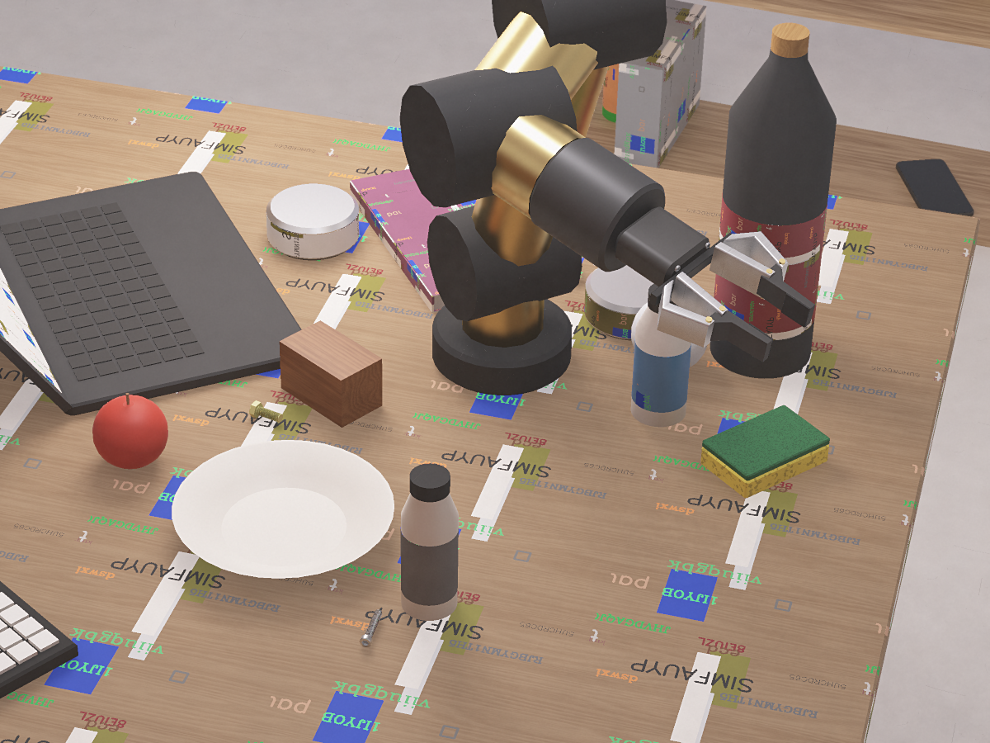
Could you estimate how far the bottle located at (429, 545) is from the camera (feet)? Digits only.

6.2

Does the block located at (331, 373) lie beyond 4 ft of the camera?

yes

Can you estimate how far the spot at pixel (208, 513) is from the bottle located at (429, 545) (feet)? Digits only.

0.7

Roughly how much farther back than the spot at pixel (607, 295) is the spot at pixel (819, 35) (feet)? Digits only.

5.8

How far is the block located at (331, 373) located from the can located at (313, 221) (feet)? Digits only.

0.8

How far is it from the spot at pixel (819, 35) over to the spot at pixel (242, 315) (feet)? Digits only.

6.5

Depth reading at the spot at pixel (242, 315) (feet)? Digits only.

7.3

